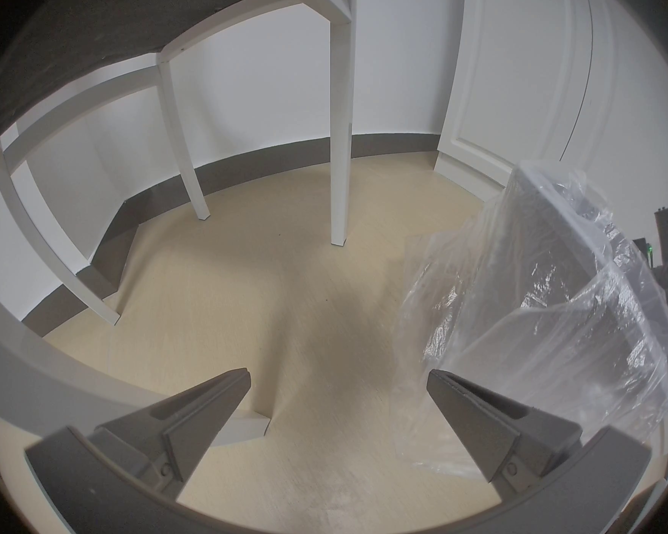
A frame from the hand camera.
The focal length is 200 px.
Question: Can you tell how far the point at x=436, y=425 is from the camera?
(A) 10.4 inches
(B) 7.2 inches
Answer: B

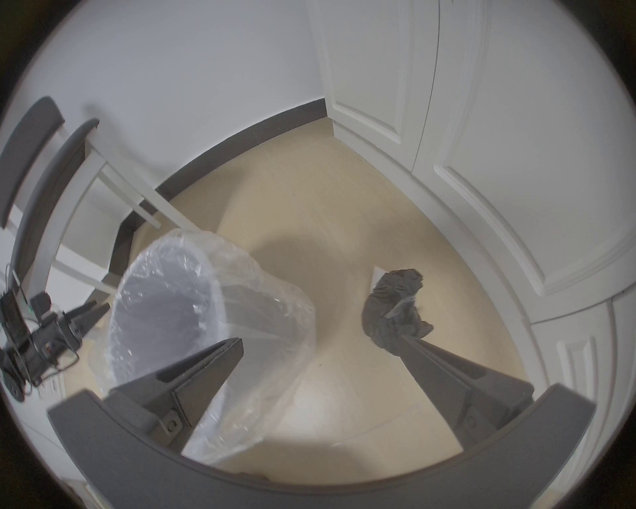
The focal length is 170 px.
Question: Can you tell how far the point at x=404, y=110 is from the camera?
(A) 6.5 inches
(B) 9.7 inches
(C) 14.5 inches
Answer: B

